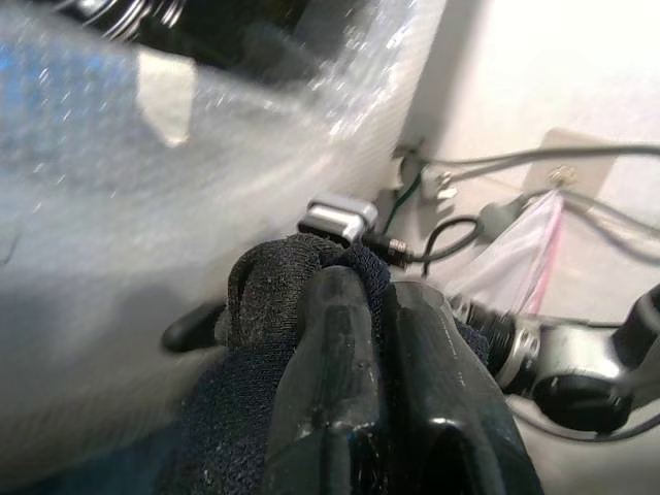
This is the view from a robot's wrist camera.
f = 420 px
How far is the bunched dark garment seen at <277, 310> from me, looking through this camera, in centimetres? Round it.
Around 11 centimetres.
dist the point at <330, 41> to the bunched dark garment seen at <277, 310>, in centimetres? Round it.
Around 32 centimetres.
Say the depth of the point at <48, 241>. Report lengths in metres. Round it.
Around 0.20 metres.
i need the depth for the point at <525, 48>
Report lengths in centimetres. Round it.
Around 53 centimetres.
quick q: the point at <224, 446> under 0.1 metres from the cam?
Yes.
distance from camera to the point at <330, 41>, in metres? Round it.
Around 0.36 metres.
